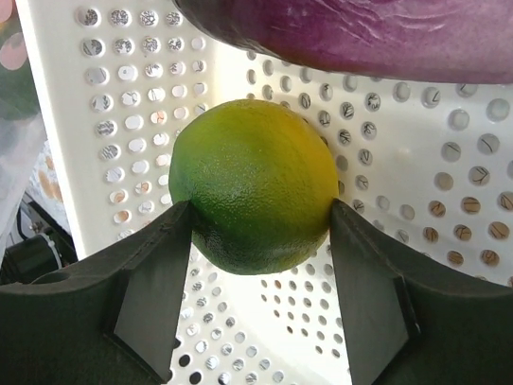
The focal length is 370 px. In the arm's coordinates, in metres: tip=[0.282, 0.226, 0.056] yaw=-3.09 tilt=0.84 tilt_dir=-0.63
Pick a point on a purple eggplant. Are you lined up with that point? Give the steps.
Purple eggplant: pixel (369, 3)
Where the gripper would land if lowered straight down: (261, 210)
Offset right in the image ~ 0.039 m
Offset up in the image ~ 0.076 m
Image right, in the arm's axes = (cos(yaw), sin(yaw)) = (cos(-3.09), sin(-3.09)) = (-0.999, -0.052)
Image up, in the arm's axes = (-sin(yaw), cos(yaw)) = (0.052, -0.999)
Move = offset right * image right + offset up * image up = 0.039 * (-0.999, -0.052) + 0.076 * (0.052, -0.999) = (-0.035, -0.078) m
Target = tip + move = (0.282, 0.226) + (-0.035, -0.078) = (0.247, 0.148) m
Distance to move = sqrt((-0.035)**2 + (-0.078)**2) = 0.085 m
Lined up (within 0.02 m)? 0.085 >= 0.02, so no
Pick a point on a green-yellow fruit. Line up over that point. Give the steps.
Green-yellow fruit: pixel (251, 184)
Where the gripper would land if lowered straight down: (261, 210)
Offset right in the image ~ 0.008 m (as if seen from straight overhead; perspective puts the point's pixel left of the landing spot)
Offset up in the image ~ 0.020 m
Image right, in the arm's axes = (cos(yaw), sin(yaw)) = (cos(-3.09), sin(-3.09)) = (-0.999, -0.052)
Image up, in the arm's axes = (-sin(yaw), cos(yaw)) = (0.052, -0.999)
Move = offset right * image right + offset up * image up = 0.008 * (-0.999, -0.052) + 0.020 * (0.052, -0.999) = (-0.007, -0.020) m
Target = tip + move = (0.282, 0.226) + (-0.007, -0.020) = (0.275, 0.206) m
Distance to move = sqrt((-0.007)**2 + (-0.020)**2) = 0.021 m
Already lined up (within 0.02 m)? 0.021 >= 0.02, so no
